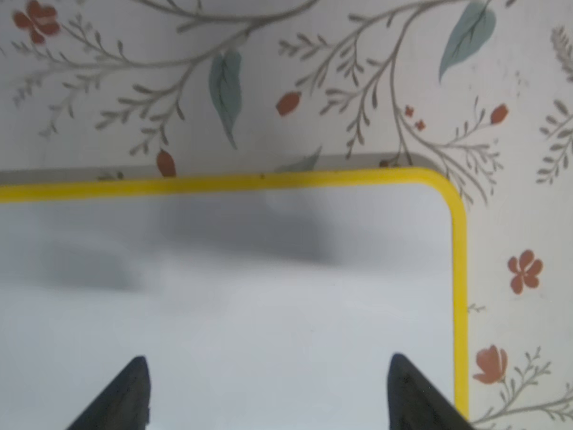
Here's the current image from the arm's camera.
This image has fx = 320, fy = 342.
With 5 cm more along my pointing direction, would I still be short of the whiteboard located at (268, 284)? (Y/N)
N
